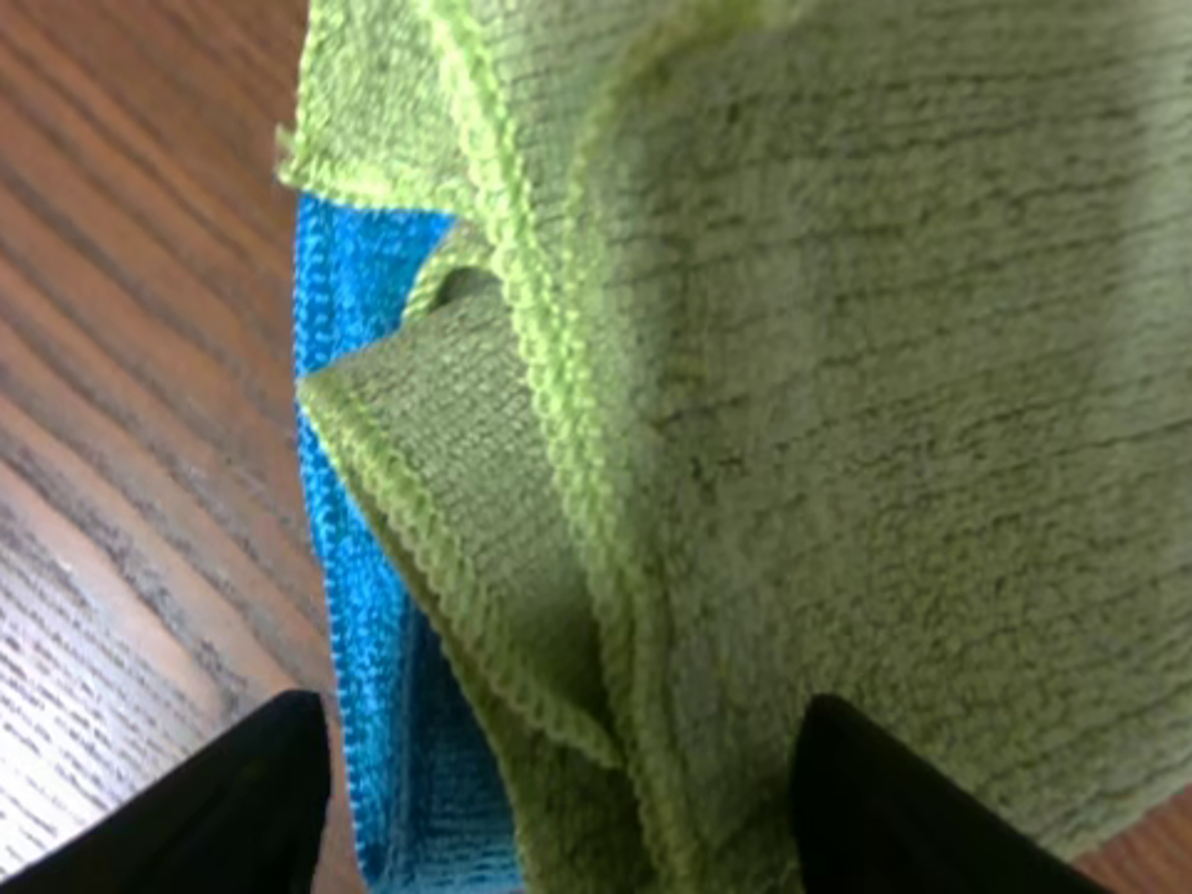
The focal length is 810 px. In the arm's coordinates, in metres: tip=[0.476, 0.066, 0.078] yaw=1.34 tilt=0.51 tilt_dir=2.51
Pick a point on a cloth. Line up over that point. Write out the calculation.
Cloth: at (430, 808)
Spot straight below the gripper: (546, 733)
Gap right in the picture ~ -0.012 m
Gap up in the picture ~ -0.017 m
Picture right, in the arm's axes = (cos(yaw), sin(yaw)) = (cos(1.34), sin(1.34)) = (0.229, 0.973)
Picture up, in the arm's axes = (-sin(yaw), cos(yaw)) = (-0.973, 0.229)
Move = gap right * picture right + gap up * picture up = -0.012 * (0.229, 0.973) + (-0.017) * (-0.973, 0.229) = (0.014, -0.016) m
Target = tip + move = (0.476, 0.066) + (0.014, -0.016) = (0.490, 0.050) m
Length of the move = sqrt(0.014**2 + (-0.016)**2) = 0.021 m
Lined up before the move (within 0.02 m)? 0.021 >= 0.02, so no
